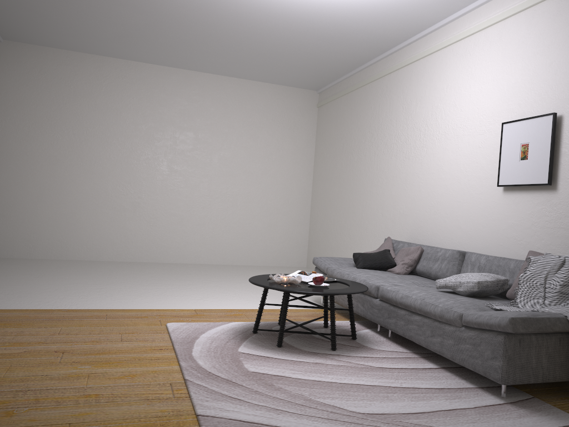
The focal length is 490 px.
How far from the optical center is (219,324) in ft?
13.4

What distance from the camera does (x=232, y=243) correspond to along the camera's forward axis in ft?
27.9

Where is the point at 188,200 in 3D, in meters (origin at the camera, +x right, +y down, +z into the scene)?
(-1.94, -0.22, 8.23)

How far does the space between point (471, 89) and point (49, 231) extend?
20.8ft

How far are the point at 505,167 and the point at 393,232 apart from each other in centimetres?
206

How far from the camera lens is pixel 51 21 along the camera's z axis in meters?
6.33

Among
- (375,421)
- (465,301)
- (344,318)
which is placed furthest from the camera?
(344,318)

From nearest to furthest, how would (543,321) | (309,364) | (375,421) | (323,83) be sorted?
(375,421), (543,321), (309,364), (323,83)

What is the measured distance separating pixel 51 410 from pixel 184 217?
6068mm

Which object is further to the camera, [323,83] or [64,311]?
[323,83]

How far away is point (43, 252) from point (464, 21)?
665 centimetres

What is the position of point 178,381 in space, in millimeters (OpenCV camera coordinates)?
(-702, 934, 2754)

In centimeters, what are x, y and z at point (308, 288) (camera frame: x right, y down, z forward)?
(3, 54, 356)

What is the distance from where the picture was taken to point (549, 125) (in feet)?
12.9

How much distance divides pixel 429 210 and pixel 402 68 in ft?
6.44

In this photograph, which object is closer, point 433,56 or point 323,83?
point 433,56

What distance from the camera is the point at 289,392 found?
268 centimetres

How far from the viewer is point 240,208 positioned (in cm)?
854

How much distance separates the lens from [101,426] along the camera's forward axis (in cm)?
215

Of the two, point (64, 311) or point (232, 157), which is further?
point (232, 157)

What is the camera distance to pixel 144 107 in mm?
7949

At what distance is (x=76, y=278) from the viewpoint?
19.5 feet

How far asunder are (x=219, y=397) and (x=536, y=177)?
3.02 meters
